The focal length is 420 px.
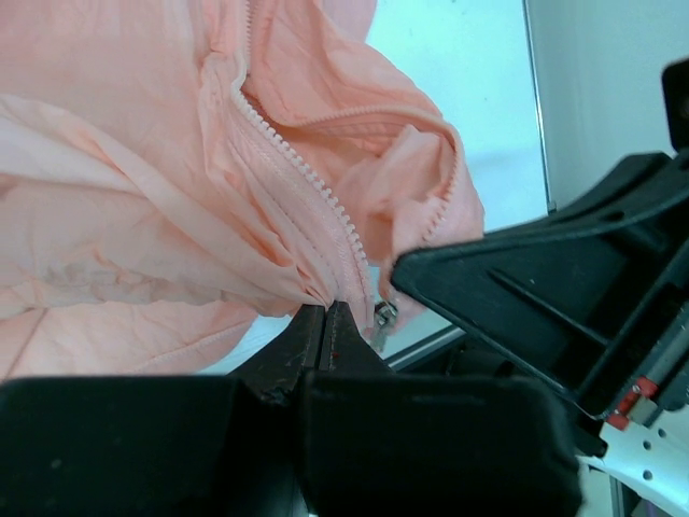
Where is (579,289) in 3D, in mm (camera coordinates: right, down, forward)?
(85, 10, 153)

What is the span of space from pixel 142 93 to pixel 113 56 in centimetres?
2.7

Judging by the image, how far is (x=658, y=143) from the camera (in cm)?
50.6

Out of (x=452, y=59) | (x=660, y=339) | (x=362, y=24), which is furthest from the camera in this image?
(x=452, y=59)

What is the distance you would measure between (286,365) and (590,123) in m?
0.620

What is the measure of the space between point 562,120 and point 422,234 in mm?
550

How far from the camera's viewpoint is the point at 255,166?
176mm

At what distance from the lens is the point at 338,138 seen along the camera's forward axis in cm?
23.7

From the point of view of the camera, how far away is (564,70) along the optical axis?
22.45 inches

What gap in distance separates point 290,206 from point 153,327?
0.163 metres

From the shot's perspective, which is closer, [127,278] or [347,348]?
[347,348]

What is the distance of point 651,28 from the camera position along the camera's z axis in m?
0.482

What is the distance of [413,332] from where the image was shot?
0.422m

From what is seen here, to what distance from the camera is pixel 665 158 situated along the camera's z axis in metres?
0.158

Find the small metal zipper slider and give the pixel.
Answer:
(384,312)

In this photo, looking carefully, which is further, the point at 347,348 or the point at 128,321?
the point at 128,321

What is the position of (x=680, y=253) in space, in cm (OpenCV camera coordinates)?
(11.2, -0.3, 14.0)

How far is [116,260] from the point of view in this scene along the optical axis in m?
0.199
